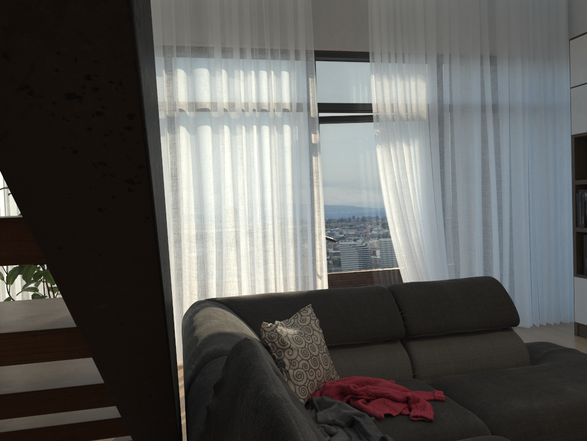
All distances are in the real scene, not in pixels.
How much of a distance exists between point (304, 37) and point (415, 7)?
102 cm

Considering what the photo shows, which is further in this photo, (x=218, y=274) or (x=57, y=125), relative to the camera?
(x=218, y=274)

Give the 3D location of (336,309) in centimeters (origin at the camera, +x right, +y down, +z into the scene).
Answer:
(21, 44, 250)

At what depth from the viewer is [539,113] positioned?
180 inches

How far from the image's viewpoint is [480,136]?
14.6 feet

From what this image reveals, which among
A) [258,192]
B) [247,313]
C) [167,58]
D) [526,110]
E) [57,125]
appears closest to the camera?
[57,125]

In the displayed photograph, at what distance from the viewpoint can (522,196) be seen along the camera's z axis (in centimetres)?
451

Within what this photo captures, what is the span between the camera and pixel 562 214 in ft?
15.2

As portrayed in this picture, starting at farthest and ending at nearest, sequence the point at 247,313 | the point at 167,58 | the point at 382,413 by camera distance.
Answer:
the point at 167,58 > the point at 247,313 > the point at 382,413

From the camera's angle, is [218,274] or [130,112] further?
[218,274]

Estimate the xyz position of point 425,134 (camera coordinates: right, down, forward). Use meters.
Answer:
(1.11, -0.72, 4.27)

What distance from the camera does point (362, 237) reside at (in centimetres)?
465

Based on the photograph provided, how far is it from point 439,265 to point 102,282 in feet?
13.3

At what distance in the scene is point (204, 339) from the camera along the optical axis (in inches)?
70.6

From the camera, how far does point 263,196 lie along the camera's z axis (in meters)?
4.12

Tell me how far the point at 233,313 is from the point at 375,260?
258 cm

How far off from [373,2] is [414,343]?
2.91m

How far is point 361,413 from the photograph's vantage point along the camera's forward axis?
1.84m

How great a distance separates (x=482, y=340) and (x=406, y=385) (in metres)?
0.60

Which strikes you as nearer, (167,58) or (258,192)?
(167,58)

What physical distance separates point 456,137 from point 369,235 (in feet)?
3.75

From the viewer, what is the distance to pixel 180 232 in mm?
3889

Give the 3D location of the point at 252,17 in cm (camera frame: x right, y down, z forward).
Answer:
(-33, -161, 404)
